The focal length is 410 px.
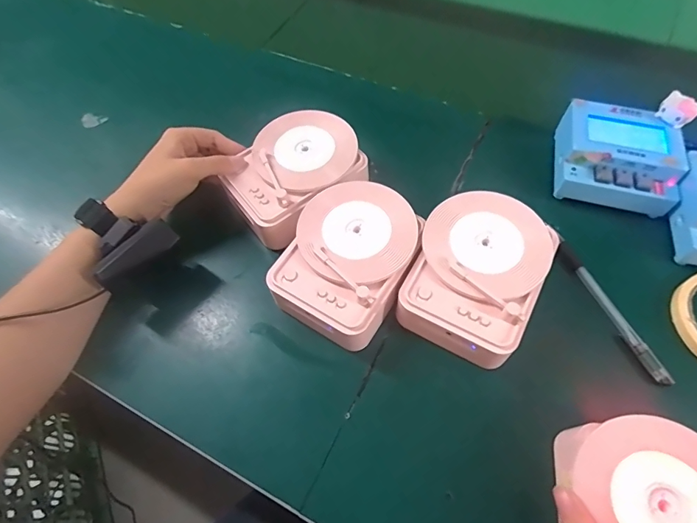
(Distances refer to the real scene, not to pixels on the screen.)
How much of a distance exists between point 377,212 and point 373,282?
68mm

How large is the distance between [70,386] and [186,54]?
0.771 metres

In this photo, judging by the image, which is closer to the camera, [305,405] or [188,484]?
[305,405]

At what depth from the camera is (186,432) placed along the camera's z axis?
331 millimetres

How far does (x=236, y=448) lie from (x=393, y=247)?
0.203m

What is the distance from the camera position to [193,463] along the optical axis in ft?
3.390

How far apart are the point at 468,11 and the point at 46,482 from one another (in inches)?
46.66

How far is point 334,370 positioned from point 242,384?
0.258 feet

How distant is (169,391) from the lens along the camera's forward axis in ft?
1.125

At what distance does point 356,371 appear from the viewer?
343mm

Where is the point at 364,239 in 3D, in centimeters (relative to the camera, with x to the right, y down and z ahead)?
(1.4, -1.9, 35.2)

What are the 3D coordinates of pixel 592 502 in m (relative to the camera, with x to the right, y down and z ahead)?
(0.147, 0.145, 0.248)

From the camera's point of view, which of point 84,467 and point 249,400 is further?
point 84,467

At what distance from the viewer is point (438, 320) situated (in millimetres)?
321

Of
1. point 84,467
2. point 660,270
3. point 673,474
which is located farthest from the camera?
point 84,467

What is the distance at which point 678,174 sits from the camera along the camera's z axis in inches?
14.75

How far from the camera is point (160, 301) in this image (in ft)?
1.247

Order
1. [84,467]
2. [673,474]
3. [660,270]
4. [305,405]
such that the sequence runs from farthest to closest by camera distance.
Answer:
[84,467], [660,270], [305,405], [673,474]

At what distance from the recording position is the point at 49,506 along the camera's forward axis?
31.82 inches

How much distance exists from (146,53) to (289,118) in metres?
0.562

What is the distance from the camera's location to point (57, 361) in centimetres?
34.3

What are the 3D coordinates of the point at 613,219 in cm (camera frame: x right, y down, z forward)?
(25.9, -4.1, 40.4)

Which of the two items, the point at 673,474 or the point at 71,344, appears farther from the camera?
the point at 71,344
